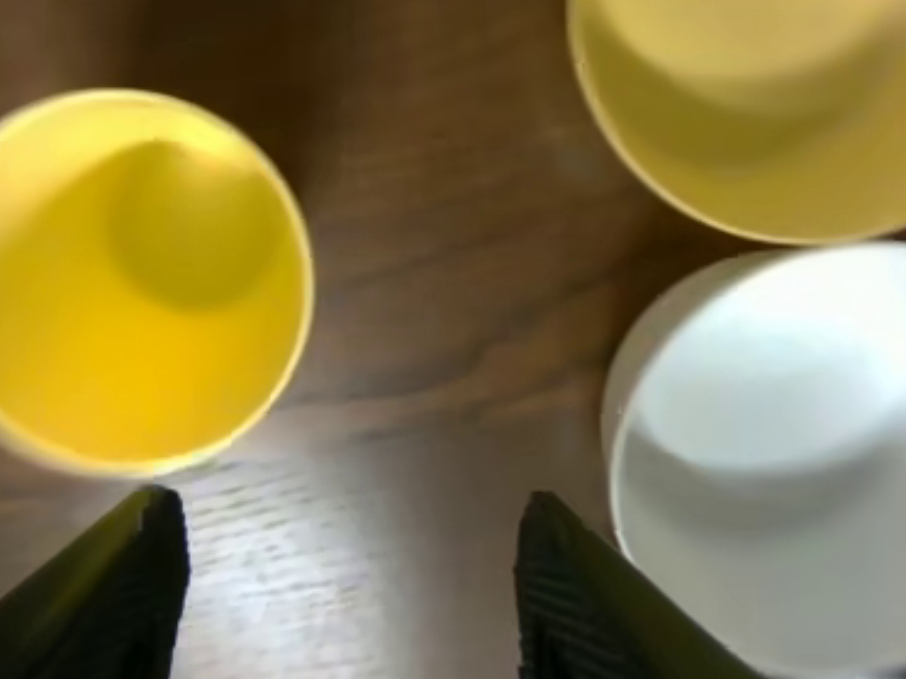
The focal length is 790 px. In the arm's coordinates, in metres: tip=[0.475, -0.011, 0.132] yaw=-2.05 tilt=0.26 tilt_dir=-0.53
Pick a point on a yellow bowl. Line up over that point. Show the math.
Yellow bowl: pixel (812, 10)
Going straight down, the gripper lands at: (336, 299)
Offset right in the picture ≈ 0.133 m
Offset up in the picture ≈ 0.085 m
Picture right, in the arm's axes = (cos(yaw), sin(yaw)) = (cos(-2.05), sin(-2.05)) = (-0.461, -0.887)
Picture up, in the arm's axes = (-sin(yaw), cos(yaw)) = (0.887, -0.461)
Move = offset right × picture right + offset up × picture up = 0.133 × (-0.461, -0.887) + 0.085 × (0.887, -0.461) = (0.014, -0.157) m
Target = tip + move = (0.475, -0.011) + (0.014, -0.157) = (0.489, -0.168) m
Length of the move = √(0.014² + (-0.157)²) = 0.158 m
Already lined up (within 0.02 m)? 0.158 ≥ 0.02, so no
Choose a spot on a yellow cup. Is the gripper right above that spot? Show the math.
Yellow cup: pixel (110, 281)
Going straight down, the gripper lands at: (336, 299)
Offset right in the picture ≈ -0.065 m
Offset up in the picture ≈ 0.007 m
Picture right, in the arm's axes = (cos(yaw), sin(yaw)) = (cos(-2.05), sin(-2.05)) = (-0.461, -0.887)
Picture up, in the arm's axes = (-sin(yaw), cos(yaw)) = (0.887, -0.461)
Move = offset right × picture right + offset up × picture up = -0.065 × (-0.461, -0.887) + 0.007 × (0.887, -0.461) = (0.036, 0.054) m
Target = tip + move = (0.475, -0.011) + (0.036, 0.054) = (0.511, 0.043) m
Length of the move = √(0.036² + 0.054²) = 0.065 m
Lined up (within 0.02 m)? 0.065 ≥ 0.02, so no
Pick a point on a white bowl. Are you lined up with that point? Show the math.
White bowl: pixel (848, 449)
Going straight down, the gripper lands at: (336, 299)
Offset right in the picture ≈ 0.161 m
Offset up in the picture ≈ -0.047 m
Picture right, in the arm's axes = (cos(yaw), sin(yaw)) = (cos(-2.05), sin(-2.05)) = (-0.461, -0.887)
Picture up, in the arm's axes = (-sin(yaw), cos(yaw)) = (0.887, -0.461)
Move = offset right × picture right + offset up × picture up = 0.161 × (-0.461, -0.887) + (-0.047) × (0.887, -0.461) = (-0.116, -0.121) m
Target = tip + move = (0.475, -0.011) + (-0.116, -0.121) = (0.359, -0.132) m
Length of the move = √((-0.116)² + (-0.121)²) = 0.168 m
Lined up (within 0.02 m)? 0.168 ≥ 0.02, so no
